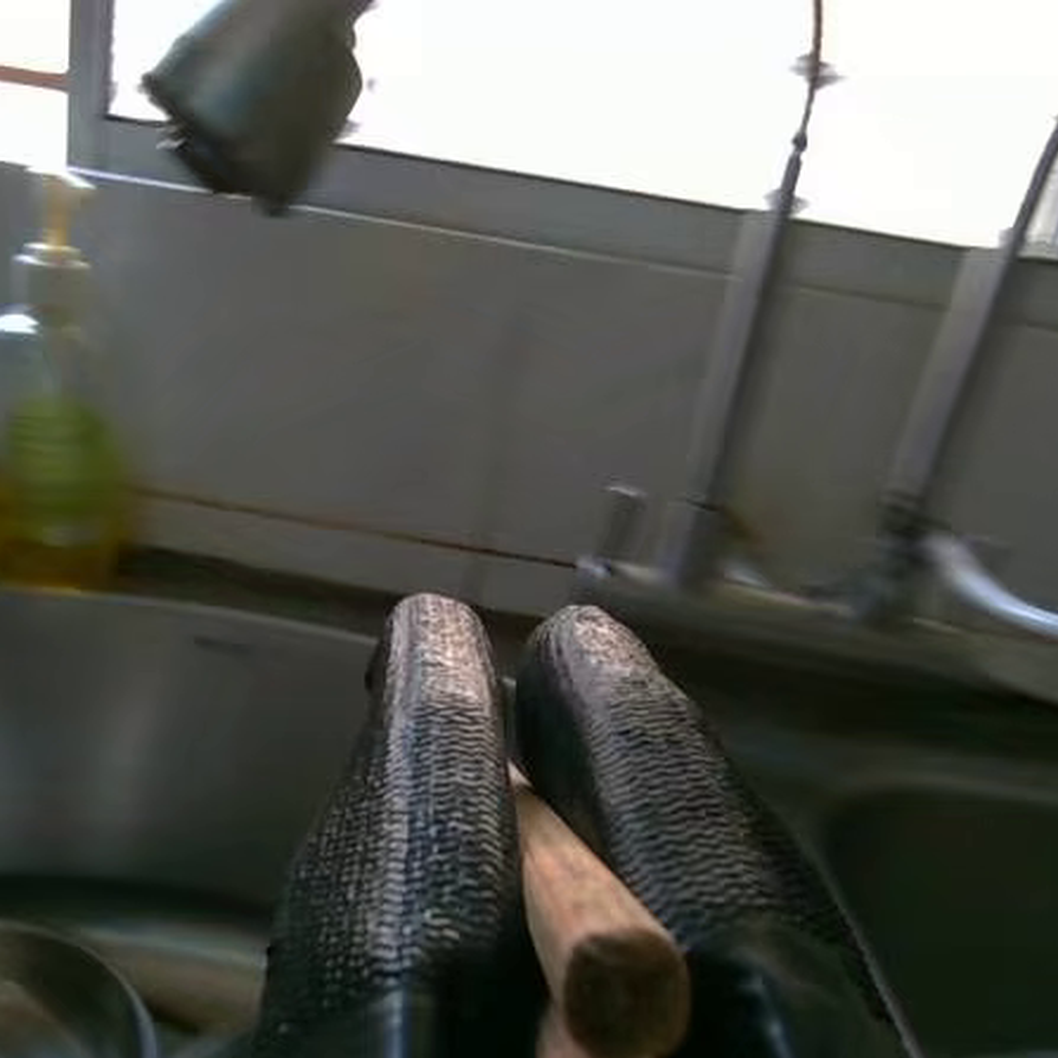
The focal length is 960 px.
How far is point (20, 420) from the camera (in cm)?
43.5
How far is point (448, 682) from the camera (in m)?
0.08
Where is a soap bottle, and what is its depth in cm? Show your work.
Pixel: (46, 479)
Opposite edges: (47, 171), (47, 585)
Span in pixels = 585 - 171 = 414 px
Physical span ≈ 18.7 cm
Depth = focal length * physical span / span in pixels = 960 * 18.7 / 414 = 43.4 cm
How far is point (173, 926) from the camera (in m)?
0.50
